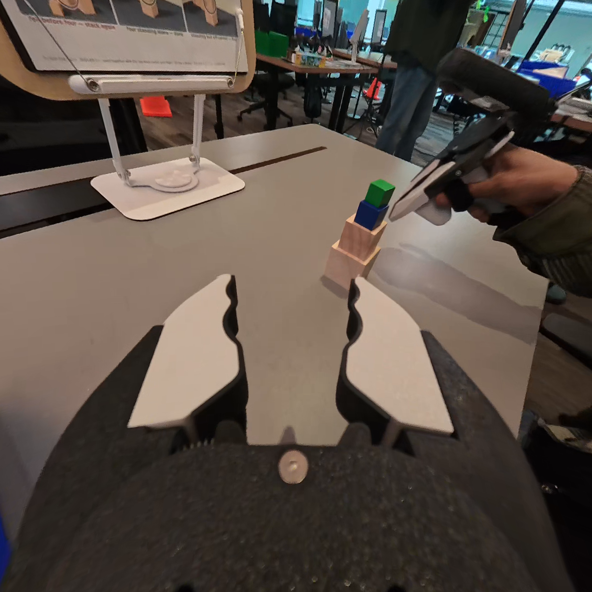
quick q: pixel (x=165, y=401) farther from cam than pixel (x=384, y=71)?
No.
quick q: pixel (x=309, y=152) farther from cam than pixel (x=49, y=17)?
Yes.
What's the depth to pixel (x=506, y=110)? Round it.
26cm.
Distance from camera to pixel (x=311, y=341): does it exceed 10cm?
Yes.
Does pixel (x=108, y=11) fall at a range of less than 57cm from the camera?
Yes.
